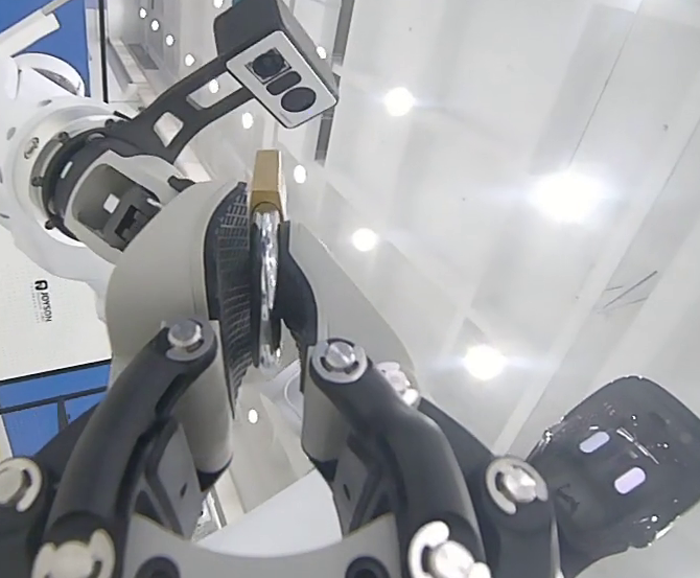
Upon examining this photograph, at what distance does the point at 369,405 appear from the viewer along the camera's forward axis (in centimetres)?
8.7

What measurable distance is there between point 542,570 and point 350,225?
22.044 ft

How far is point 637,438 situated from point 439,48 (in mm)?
5430

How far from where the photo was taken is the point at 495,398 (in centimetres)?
598.6

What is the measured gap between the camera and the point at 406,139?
18.875ft

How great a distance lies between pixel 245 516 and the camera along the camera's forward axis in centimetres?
52.0

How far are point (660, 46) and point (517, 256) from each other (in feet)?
7.391

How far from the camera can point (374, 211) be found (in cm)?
639.9

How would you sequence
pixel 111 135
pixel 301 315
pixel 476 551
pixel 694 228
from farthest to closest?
1. pixel 694 228
2. pixel 111 135
3. pixel 301 315
4. pixel 476 551

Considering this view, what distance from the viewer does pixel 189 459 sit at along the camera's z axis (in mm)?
93

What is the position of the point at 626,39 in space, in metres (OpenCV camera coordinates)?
(2.434, -2.186, 4.452)

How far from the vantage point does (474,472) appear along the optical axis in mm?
85

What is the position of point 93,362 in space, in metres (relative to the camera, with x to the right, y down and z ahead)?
(-2.097, 0.617, 3.921)

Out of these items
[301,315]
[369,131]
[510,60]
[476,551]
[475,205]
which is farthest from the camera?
[369,131]

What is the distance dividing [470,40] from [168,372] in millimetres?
5775

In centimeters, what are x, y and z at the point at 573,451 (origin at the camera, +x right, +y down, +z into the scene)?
(27.4, 19.9, 67.9)

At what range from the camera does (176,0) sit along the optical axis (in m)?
7.044

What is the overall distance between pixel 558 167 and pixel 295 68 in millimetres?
5405

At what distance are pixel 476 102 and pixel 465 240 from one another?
1470 millimetres

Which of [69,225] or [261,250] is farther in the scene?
[69,225]

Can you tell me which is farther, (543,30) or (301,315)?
(543,30)

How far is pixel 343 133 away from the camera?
6.580 meters

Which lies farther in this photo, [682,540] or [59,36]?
[682,540]
